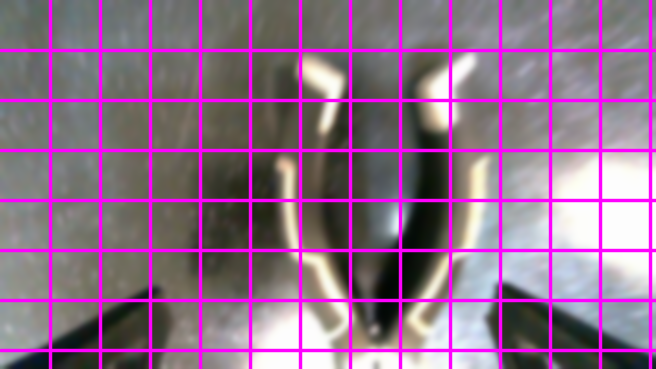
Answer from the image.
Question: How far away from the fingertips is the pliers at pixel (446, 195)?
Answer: 2 inches

